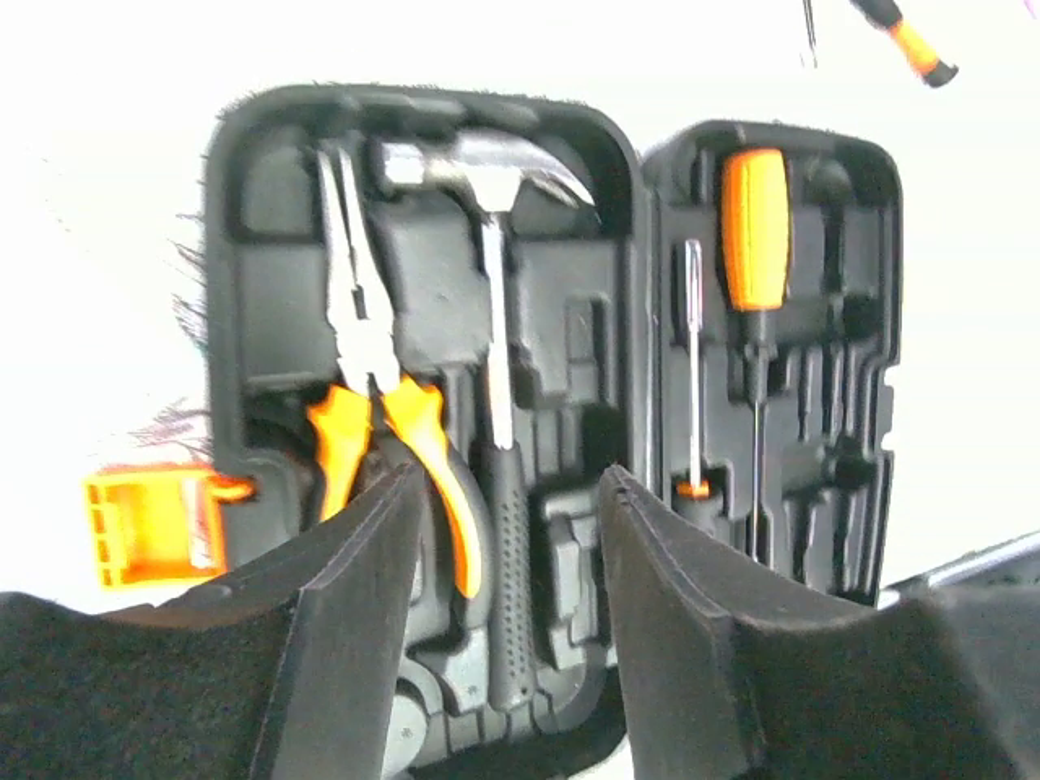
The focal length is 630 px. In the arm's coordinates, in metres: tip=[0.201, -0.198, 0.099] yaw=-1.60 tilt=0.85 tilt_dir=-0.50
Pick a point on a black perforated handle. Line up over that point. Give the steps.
Black perforated handle: at (511, 689)
Where the gripper would land: (422, 431)
Gap right in the image ≈ 0.035 m
Gap up in the image ≈ -0.105 m
Image right, in the arm's axes = (cos(yaw), sin(yaw)) = (cos(-1.60), sin(-1.60)) = (-0.029, -1.000)
Image up, in the arm's axes = (-sin(yaw), cos(yaw)) = (1.000, -0.029)
Move = gap right × image right + gap up × image up = 0.035 × (-0.029, -1.000) + (-0.105) × (1.000, -0.029) = (-0.106, -0.032) m
Target = tip + move = (0.201, -0.198) + (-0.106, -0.032) = (0.095, -0.230) m
Length of the move = √((-0.106)² + (-0.032)²) = 0.111 m
Already lined up (within 0.02 m)? 0.111 ≥ 0.02, so no
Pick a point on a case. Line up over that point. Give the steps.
Case: at (597, 340)
Where the gripper would land: (422, 431)
Gap right in the image ≈ 0.069 m
Gap up in the image ≈ 0.027 m
Image right, in the arm's axes = (cos(yaw), sin(yaw)) = (cos(-1.60), sin(-1.60)) = (-0.029, -1.000)
Image up, in the arm's axes = (-sin(yaw), cos(yaw)) = (1.000, -0.029)
Move = gap right × image right + gap up × image up = 0.069 × (-0.029, -1.000) + 0.027 × (1.000, -0.029) = (0.025, -0.070) m
Target = tip + move = (0.201, -0.198) + (0.025, -0.070) = (0.226, -0.268) m
Length of the move = √(0.025² + (-0.070)²) = 0.074 m
Already lined up (within 0.02 m)? 0.074 ≥ 0.02, so no
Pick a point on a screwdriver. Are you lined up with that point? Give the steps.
Screwdriver: at (756, 210)
Where the gripper would land: (422, 431)
Gap right in the image ≈ 0.144 m
Gap up in the image ≈ 0.079 m
Image right, in the arm's axes = (cos(yaw), sin(yaw)) = (cos(-1.60), sin(-1.60)) = (-0.029, -1.000)
Image up, in the arm's axes = (-sin(yaw), cos(yaw)) = (1.000, -0.029)
Move = gap right × image right + gap up × image up = 0.144 × (-0.029, -1.000) + 0.079 × (1.000, -0.029) = (0.075, -0.146) m
Target = tip + move = (0.201, -0.198) + (0.075, -0.146) = (0.276, -0.344) m
Length of the move = √(0.075² + (-0.146)²) = 0.164 m
Lined up (within 0.02 m)? 0.164 ≥ 0.02, so no
